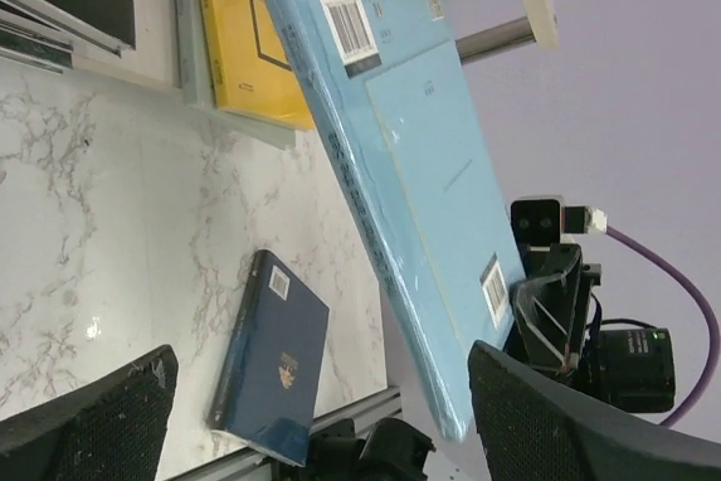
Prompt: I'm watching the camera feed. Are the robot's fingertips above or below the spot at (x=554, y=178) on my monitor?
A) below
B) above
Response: A

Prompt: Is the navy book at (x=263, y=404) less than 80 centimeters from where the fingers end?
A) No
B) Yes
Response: B

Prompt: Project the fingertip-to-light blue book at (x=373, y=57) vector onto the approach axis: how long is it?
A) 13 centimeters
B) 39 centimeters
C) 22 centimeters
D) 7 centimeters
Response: A

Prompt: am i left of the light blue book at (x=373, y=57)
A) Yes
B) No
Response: A

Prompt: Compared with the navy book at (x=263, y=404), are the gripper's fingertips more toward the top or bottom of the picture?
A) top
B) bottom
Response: A

